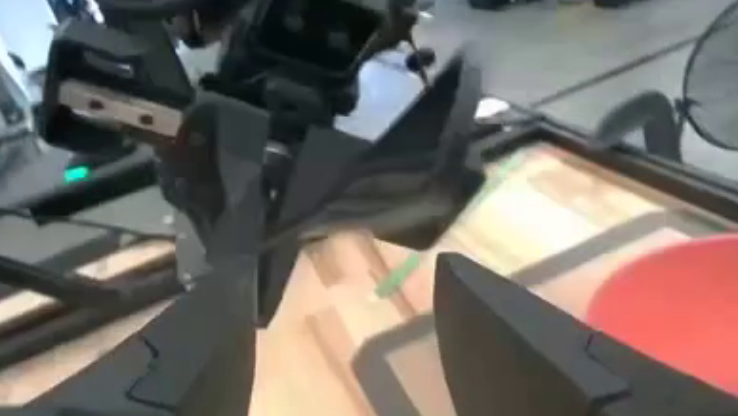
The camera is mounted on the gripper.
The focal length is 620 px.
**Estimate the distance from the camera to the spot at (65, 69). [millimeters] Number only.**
219

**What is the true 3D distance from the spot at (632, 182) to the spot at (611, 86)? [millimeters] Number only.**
2528

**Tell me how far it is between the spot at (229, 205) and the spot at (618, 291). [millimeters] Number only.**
247

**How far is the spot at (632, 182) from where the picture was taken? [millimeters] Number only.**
586

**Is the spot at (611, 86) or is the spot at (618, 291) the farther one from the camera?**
spot at (611, 86)

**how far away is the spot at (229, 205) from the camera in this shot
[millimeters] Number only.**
212

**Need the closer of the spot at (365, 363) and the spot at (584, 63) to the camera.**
spot at (365, 363)

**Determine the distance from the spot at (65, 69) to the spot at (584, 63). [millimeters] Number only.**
3304

